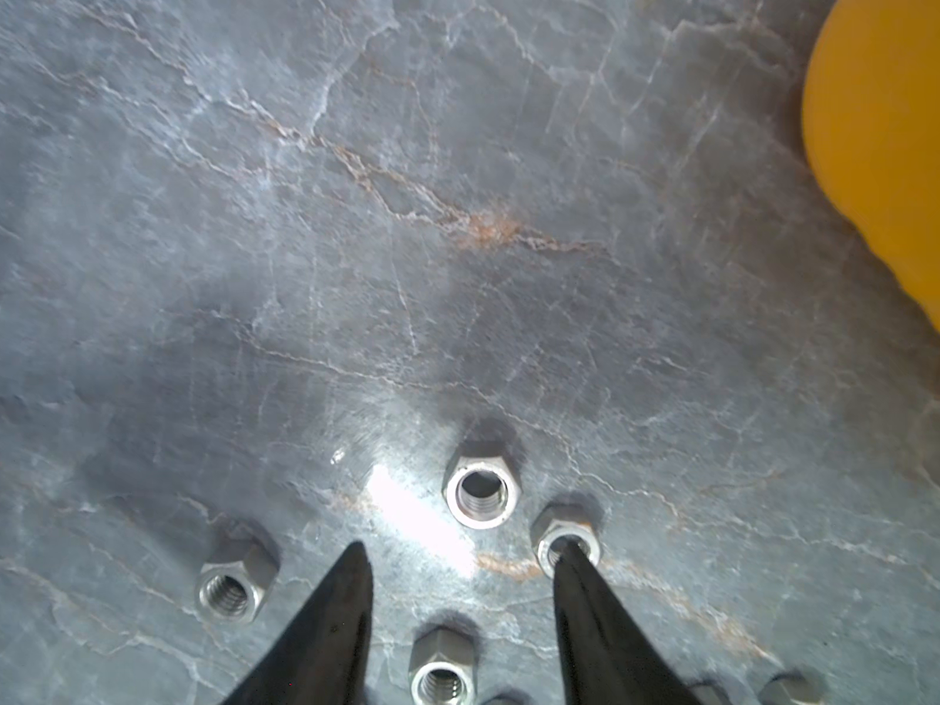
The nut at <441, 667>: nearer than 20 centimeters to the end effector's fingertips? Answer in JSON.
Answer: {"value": true}
